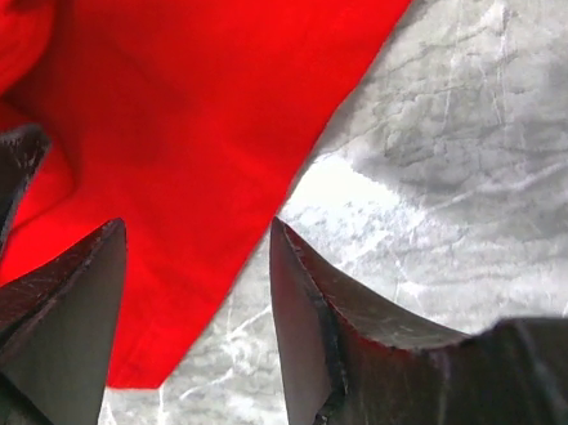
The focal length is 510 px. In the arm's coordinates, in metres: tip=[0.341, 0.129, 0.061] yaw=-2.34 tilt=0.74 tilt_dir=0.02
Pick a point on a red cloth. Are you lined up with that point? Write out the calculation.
Red cloth: at (182, 16)
Where the gripper would land if it went straight down: (269, 182)
Error right in the image ≈ -0.037 m
Error up in the image ≈ 0.057 m
Image right, in the arm's axes = (cos(yaw), sin(yaw)) = (cos(-2.34), sin(-2.34)) = (-0.696, -0.718)
Image up, in the arm's axes = (-sin(yaw), cos(yaw)) = (0.718, -0.696)
Move = error right × image right + error up × image up = -0.037 × (-0.696, -0.718) + 0.057 × (0.718, -0.696) = (0.067, -0.013) m
Goal = tip + move = (0.341, 0.129) + (0.067, -0.013) = (0.408, 0.116) m
Distance to move = √(0.067² + (-0.013)²) = 0.068 m
Lined up (within 0.02 m)? 0.068 ≥ 0.02, so no
